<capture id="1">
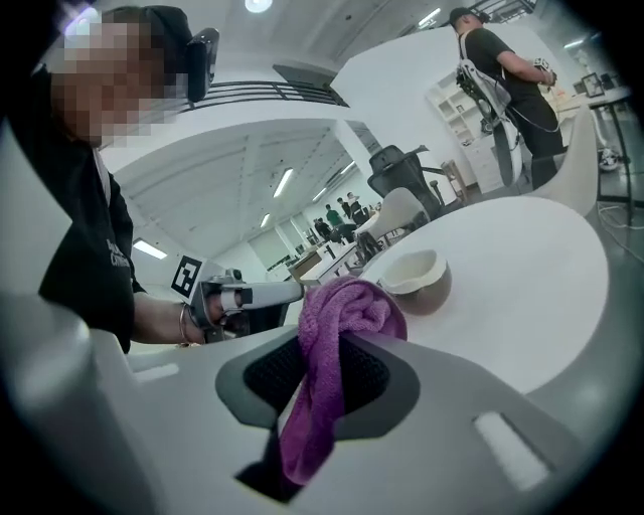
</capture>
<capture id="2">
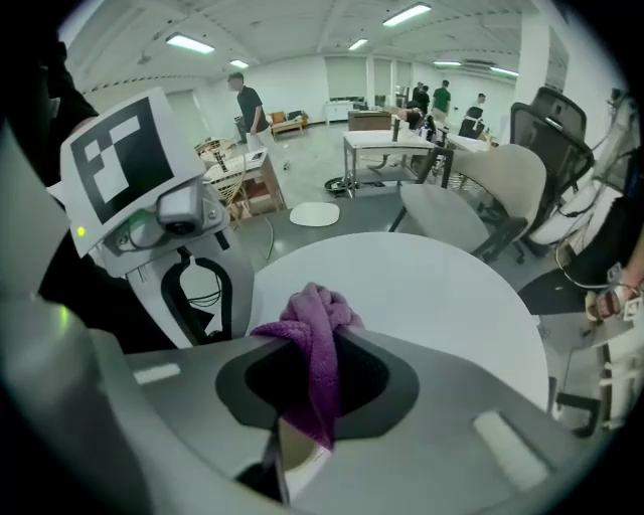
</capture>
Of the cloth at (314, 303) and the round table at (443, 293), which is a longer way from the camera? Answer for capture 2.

Looks like the round table.

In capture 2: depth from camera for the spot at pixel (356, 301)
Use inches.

Close to 6.7 in.

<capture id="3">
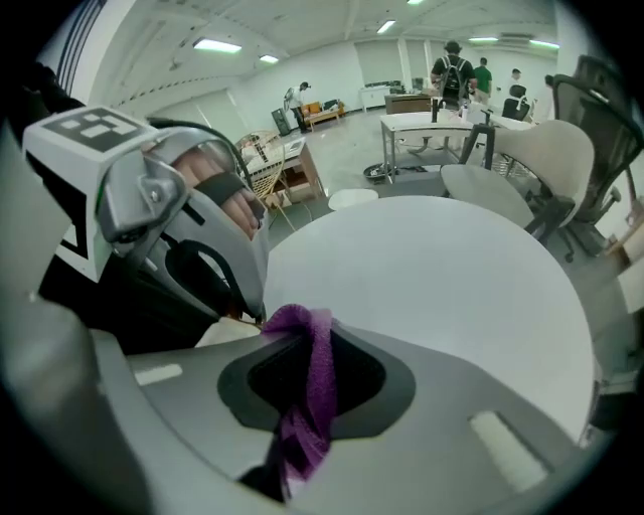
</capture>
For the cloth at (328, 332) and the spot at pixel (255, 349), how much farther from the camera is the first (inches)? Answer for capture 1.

0.8 in more distance.

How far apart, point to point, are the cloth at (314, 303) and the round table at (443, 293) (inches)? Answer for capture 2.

They're about 6.4 in apart.

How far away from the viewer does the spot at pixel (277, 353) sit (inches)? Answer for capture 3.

2.6 in, roughly.

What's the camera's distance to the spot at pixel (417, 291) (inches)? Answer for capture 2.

The spot at pixel (417, 291) sits about 6.4 in away.

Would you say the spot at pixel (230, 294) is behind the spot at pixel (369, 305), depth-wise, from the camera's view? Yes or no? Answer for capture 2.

no

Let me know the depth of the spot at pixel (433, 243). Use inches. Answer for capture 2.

Depth: 7.7 in.

